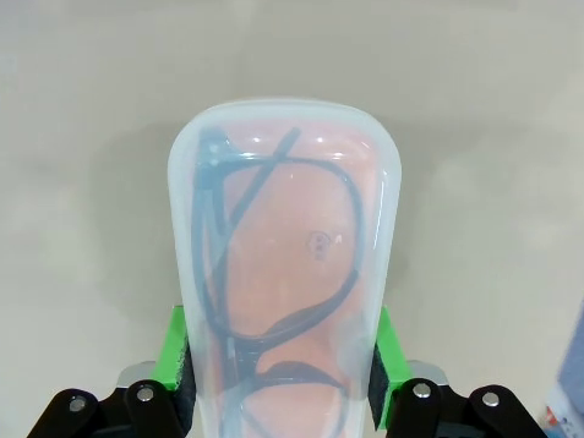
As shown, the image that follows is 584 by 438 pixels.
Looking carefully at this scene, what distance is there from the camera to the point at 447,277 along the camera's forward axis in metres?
0.219

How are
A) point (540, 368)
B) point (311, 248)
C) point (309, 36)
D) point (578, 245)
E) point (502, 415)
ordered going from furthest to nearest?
point (540, 368) → point (578, 245) → point (309, 36) → point (311, 248) → point (502, 415)

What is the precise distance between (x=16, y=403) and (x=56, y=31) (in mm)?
237

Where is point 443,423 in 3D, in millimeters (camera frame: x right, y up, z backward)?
(34, -47, -90)

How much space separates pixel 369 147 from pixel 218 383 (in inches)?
3.18

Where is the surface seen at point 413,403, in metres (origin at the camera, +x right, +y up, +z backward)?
(0.028, -0.043, -0.095)

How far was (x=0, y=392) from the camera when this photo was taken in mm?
236

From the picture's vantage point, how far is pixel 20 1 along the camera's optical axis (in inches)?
5.75

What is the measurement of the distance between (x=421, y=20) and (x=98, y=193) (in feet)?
0.518

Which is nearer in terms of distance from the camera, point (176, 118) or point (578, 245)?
point (176, 118)

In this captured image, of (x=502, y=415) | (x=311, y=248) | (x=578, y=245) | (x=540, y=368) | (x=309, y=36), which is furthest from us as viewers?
(x=540, y=368)

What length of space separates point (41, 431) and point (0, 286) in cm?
15.9

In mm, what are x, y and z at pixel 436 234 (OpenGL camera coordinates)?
(70, -7, -207)

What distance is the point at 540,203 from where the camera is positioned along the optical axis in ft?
0.670

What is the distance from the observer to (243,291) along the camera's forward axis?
11.7cm

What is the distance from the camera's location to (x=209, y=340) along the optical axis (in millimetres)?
121

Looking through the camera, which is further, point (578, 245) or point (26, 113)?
point (578, 245)

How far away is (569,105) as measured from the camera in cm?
18.2

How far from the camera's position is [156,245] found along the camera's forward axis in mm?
199

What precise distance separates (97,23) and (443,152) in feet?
0.520

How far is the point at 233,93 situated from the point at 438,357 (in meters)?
0.187

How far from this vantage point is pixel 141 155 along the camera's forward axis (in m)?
0.180
